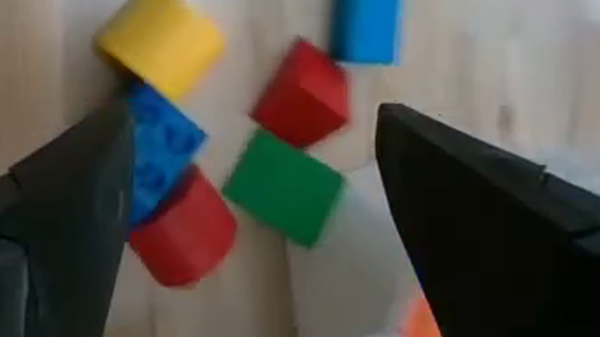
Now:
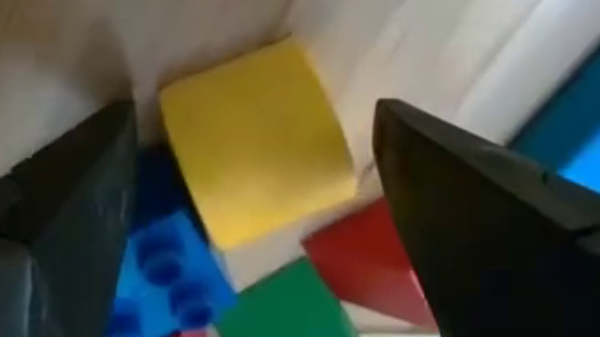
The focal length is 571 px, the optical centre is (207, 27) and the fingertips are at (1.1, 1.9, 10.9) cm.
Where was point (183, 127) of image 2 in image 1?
[122, 46]
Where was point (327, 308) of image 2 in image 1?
[307, 164]
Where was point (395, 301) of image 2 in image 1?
[325, 125]
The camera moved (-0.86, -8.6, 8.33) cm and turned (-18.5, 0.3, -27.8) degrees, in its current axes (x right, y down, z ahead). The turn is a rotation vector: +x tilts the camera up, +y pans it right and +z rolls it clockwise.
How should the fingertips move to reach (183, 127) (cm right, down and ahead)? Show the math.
Match in image 1: (122, 46)
Lens distortion: small
With the camera's turn undone = (122, 46) rotated by (18.5, -0.3, 27.8) degrees = (161, -182)
Parallax in y = -182 - 127 = -309 px
Pixels from centre = -182 - 27 = -209 px
Depth = (focal length · move down - pixels from centre · move ahead) / parallax = (571 · (-8.6) - (-209) · 8.33) / (-309) = (-4910.6 - (-1740.97)) / (-309) = -3169.63 / (-309) = 10.3 cm
Right of the camera = (x - centre x) · depth / focal length = (183 - 207) · 10.3 / 571 = -0.4 cm
Down from the camera = (y - centre y) · depth / focal length = (127 - 27) · 10.3 / 571 = 1.8 cm
From the fingertips = (right, down, depth) - fingertips = (-0.4, 1.8, 10.3) - (1.1, 1.9, 10.9) = (-1.5, -0.1, -0.6) cm
Would the fingertips close on that exact spot? yes
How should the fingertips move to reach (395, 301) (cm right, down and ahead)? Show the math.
Match in image 1: (325, 125)
Lens distortion: small
With the camera's turn undone = (325, 125) rotated by (18.5, -0.3, 27.8) degrees = (305, -11)
Parallax in y = -11 - 301 = -312 px
Pixels from centre = -11 - 27 = -38 px
Depth = (focal length · move down - pixels from centre · move ahead) / parallax = (571 · (-8.6) - (-38) · 8.33) / (-312) = (-4910.6 - (-316.54)) / (-312) = -4594.06 / (-312) = 14.7 cm
Right of the camera = (x - centre x) · depth / focal length = (395 - 207) · 14.7 / 571 = 4.8 cm
Down from the camera = (y - centre y) · depth / focal length = (301 - 27) · 14.7 / 571 = 7.1 cm
From the fingertips = (right, down, depth) - fingertips = (4.8, 7.1, 14.7) - (1.1, 1.9, 10.9) = (3.7, 5.2, 3.8) cm
Would the fingertips close on that exact spot? no
